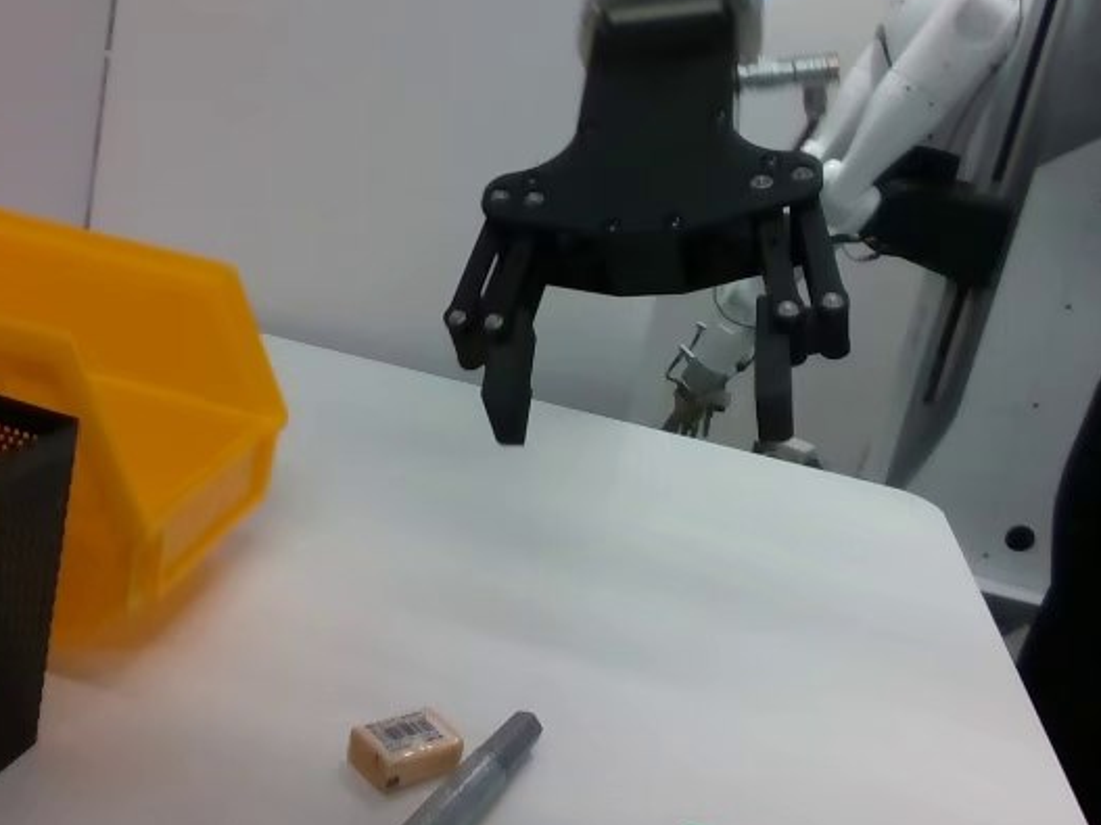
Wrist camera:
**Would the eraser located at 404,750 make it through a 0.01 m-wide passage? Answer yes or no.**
no

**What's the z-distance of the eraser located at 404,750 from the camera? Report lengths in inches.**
16.2 in

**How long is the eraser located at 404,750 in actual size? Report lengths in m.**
0.036 m

